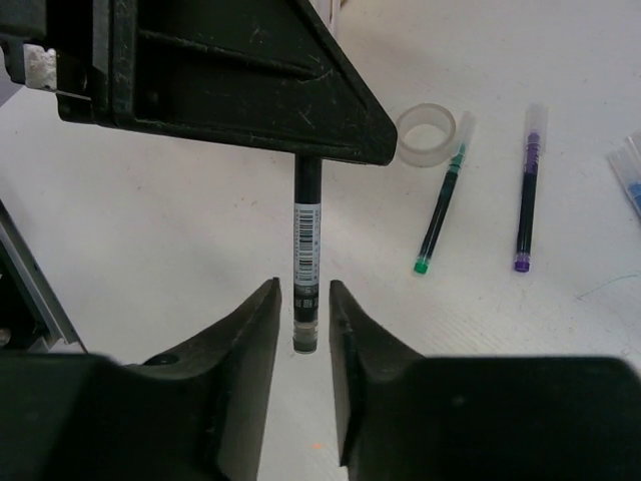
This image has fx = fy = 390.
A string stretched from point (392, 215) to point (352, 450) would measure 260 mm.
Relative to the camera, point (39, 361) sits at a depth of 34 mm.
From the viewpoint of this photo, point (352, 450) is 73 mm away.
Looking through the camera, point (341, 147) is about 122 mm away.
Of the pair point (281, 43) and point (392, 215), the one farther out is point (392, 215).
Looking through the camera, point (183, 112) is about 108 mm away.
